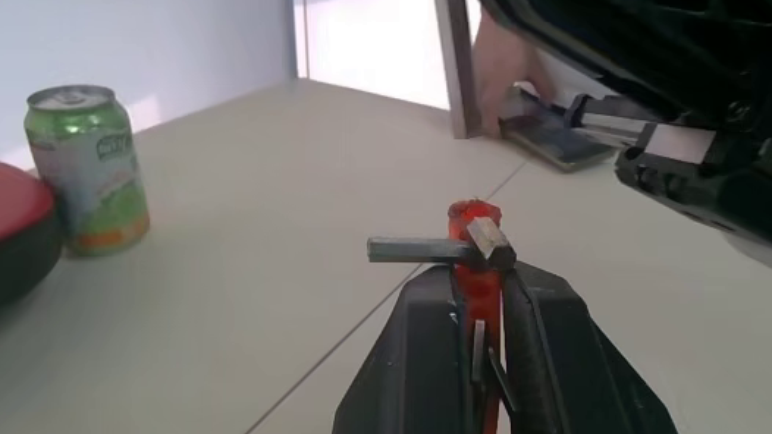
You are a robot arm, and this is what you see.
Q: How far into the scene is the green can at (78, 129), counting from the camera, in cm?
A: Approx. 39.4 centimeters
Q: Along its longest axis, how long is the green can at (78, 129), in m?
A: Approx. 0.124 meters
